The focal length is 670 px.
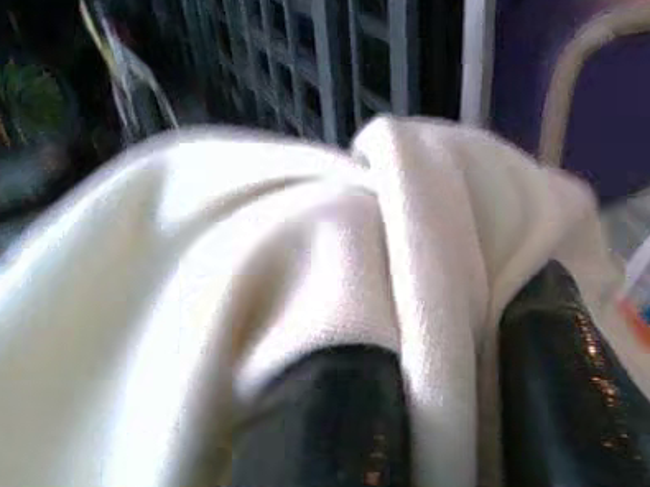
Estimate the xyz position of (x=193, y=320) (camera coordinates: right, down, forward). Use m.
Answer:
(-0.016, 0.009, 0.082)

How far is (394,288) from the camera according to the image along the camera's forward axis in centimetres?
7.5

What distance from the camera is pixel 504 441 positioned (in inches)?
2.61

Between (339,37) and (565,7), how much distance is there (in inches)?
13.03

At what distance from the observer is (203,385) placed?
0.07 m

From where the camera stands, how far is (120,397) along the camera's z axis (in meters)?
0.09

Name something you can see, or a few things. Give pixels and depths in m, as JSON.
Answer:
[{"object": "cream cotton garment", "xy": [178, 331], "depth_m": 0.084}]

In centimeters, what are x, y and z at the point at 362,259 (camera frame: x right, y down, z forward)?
(0.5, 0.2, 7.8)

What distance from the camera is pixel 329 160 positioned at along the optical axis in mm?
100

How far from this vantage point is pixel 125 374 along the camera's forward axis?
0.296 feet

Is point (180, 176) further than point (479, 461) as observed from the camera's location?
Yes

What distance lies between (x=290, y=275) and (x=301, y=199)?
0.047ft

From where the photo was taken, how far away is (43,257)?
0.10 metres

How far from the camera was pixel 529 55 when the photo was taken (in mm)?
934

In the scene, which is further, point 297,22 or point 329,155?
point 297,22

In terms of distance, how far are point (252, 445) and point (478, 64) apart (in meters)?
0.91

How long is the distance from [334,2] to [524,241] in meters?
0.94

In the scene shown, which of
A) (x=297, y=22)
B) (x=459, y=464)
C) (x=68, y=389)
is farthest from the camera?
(x=297, y=22)
